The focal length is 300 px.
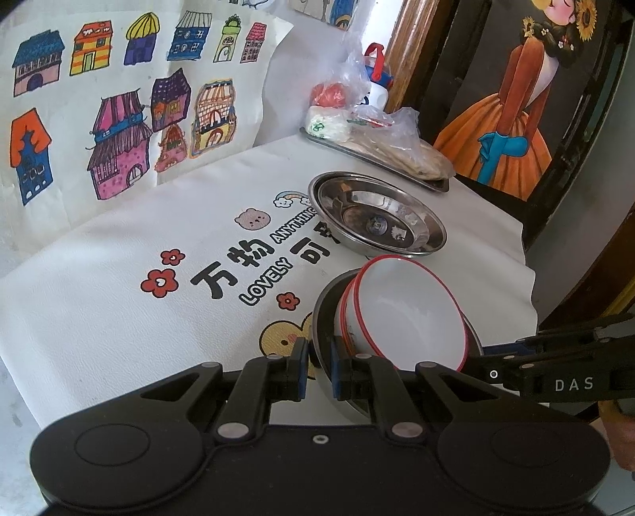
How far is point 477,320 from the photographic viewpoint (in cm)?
29.2

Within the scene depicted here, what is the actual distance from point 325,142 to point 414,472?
0.551 metres

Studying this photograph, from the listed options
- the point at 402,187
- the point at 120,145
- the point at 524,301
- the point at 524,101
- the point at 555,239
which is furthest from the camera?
the point at 555,239

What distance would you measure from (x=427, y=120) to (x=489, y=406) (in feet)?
3.179

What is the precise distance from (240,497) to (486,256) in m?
0.451

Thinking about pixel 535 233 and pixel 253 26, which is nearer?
pixel 253 26

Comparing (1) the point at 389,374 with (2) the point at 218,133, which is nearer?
(1) the point at 389,374

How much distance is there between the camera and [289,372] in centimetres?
10.3

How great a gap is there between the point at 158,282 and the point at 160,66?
21.9cm

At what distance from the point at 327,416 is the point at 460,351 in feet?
0.316

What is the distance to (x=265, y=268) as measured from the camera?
0.867 feet

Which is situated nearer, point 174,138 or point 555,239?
point 174,138

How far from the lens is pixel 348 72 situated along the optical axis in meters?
0.495

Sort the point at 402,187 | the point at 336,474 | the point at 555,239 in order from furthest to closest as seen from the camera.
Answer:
the point at 555,239, the point at 402,187, the point at 336,474

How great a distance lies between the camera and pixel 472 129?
0.841 metres

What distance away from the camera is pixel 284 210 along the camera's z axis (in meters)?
0.337

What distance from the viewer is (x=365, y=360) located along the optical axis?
0.103 m

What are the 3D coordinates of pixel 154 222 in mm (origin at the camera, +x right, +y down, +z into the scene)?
(-168, -52, 266)

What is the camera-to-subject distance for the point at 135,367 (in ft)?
0.539

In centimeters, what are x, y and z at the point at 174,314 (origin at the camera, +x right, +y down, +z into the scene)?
(-11.0, 3.1, 20.3)

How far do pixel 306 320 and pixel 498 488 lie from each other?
0.204 meters

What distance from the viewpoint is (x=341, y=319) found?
15.8 centimetres

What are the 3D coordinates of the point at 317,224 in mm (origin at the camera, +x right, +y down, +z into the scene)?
(-3, -56, 336)
